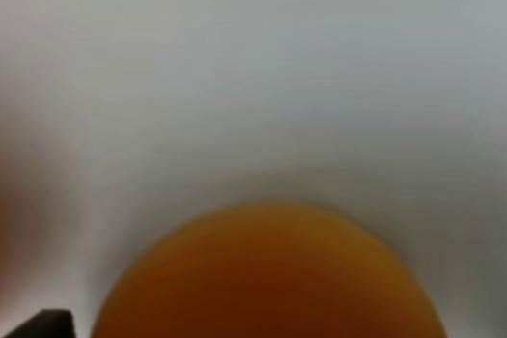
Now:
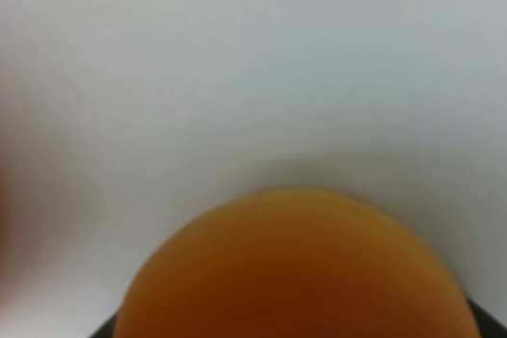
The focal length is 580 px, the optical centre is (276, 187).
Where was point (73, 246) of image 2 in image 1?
[73, 260]
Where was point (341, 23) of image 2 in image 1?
[308, 58]
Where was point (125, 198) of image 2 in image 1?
[118, 216]
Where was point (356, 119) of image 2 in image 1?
[325, 141]
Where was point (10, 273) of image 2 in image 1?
[15, 286]
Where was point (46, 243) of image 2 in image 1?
[48, 258]
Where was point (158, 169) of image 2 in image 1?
[149, 189]
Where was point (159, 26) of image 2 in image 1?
[148, 62]
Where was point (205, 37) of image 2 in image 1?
[188, 71]
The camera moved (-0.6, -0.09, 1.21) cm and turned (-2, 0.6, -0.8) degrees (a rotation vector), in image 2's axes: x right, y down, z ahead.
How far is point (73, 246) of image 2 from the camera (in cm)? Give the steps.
Match in image 1: (73, 260)
Lens distortion: small
Without the rotation = (73, 260) rotated by (2, -0.6, 0.8) degrees = (66, 237)
Parallax in y = 237 - 246 = -9 px, too small to triangulate
Depth by eye ~ 11.9 cm
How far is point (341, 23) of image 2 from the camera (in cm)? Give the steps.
Match in image 1: (308, 58)
Lens distortion: small
Without the rotation = (308, 58) rotated by (2, -0.6, 0.8) degrees = (304, 37)
Parallax in x = 304 - 341 = -37 px
Pixels from centre = 304 - 276 = 28 px
Depth = (focal length * move right - pixels from centre * move ahead) / parallax = (580 * (-0.6) - 28 * 1.21) / (-37) = (-348 - 33.88) / (-37) = -381.88 / (-37) = 10.3 cm
